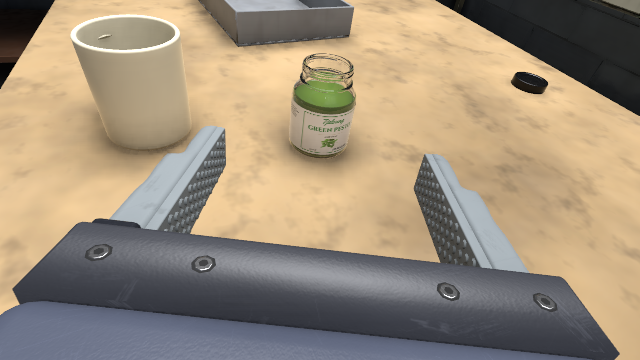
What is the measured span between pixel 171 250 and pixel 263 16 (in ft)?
1.658

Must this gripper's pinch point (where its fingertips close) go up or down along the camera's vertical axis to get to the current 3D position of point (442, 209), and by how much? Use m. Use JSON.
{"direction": "down", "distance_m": 0.021}

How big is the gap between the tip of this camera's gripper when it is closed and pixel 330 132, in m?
0.159

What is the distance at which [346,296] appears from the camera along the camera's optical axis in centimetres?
6.8

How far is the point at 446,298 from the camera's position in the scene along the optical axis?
70 mm

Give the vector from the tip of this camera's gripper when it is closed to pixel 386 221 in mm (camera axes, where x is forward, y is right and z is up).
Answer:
(127, 54, -45)

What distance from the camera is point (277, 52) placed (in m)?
0.520

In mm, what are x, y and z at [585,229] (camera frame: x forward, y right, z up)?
(312, 239, -44)

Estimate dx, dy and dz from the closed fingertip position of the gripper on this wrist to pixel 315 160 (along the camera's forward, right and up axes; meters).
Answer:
(0.176, -0.006, 0.009)

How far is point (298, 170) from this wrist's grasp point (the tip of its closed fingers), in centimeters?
16.4

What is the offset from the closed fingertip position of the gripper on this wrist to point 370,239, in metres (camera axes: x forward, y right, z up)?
(0.111, 0.038, -0.057)

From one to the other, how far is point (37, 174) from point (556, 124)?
0.571 meters

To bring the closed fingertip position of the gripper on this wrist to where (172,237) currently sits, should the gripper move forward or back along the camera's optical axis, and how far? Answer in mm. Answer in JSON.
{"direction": "back", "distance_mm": 88}

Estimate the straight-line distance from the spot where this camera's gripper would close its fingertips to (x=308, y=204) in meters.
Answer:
0.135

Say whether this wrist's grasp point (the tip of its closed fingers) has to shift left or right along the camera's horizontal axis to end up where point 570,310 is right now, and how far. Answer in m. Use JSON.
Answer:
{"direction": "right", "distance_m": 0.050}

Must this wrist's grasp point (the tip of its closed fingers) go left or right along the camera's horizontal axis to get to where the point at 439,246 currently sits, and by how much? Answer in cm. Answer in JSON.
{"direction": "right", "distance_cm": 4.3}

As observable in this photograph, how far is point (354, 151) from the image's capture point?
1.176ft

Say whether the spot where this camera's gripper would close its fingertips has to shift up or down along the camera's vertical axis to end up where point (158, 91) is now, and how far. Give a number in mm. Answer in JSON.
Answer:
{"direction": "up", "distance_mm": 63}

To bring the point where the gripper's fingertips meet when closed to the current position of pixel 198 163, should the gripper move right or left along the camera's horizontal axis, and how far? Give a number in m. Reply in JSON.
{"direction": "left", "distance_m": 0.046}

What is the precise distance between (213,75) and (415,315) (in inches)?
17.23
